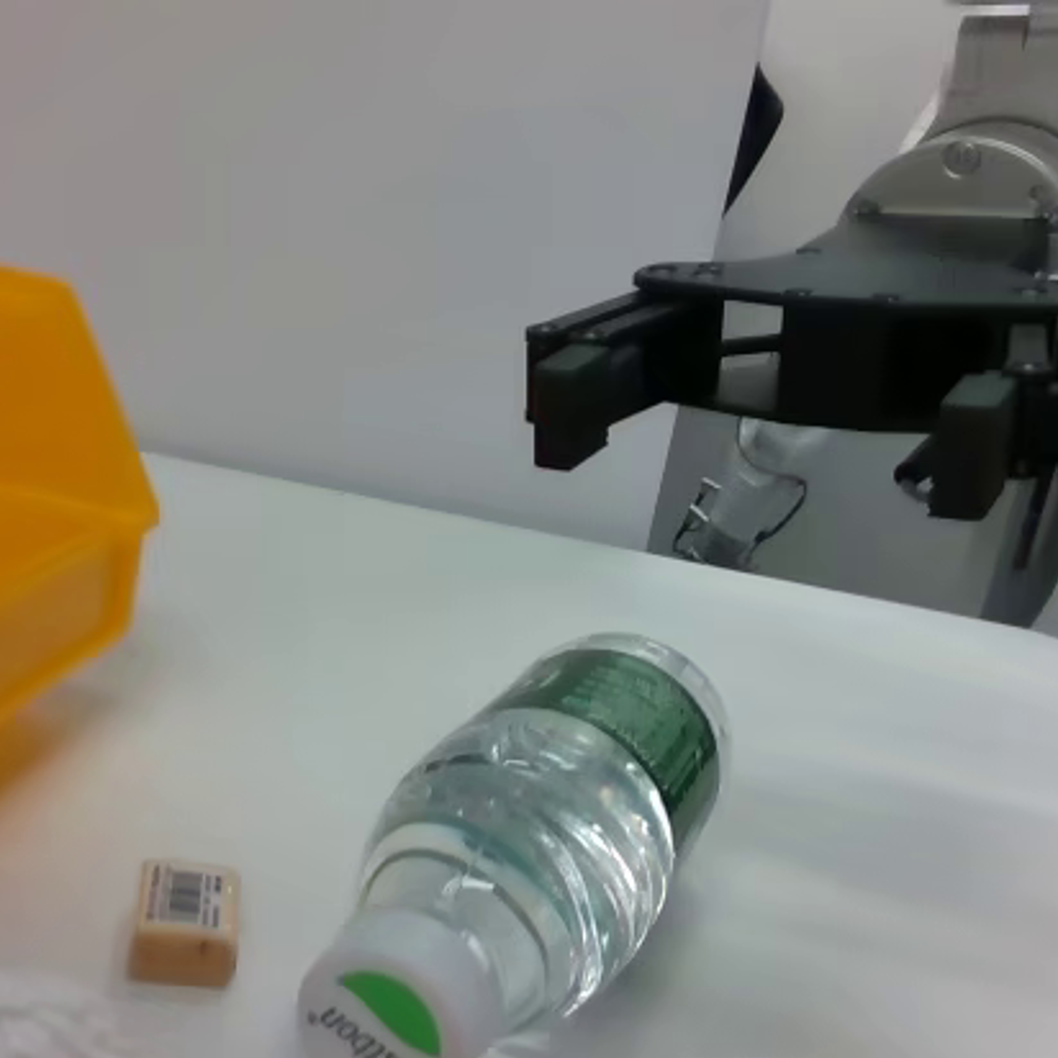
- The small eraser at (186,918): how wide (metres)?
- Around 0.021 m
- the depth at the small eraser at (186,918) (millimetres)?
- Around 334 mm
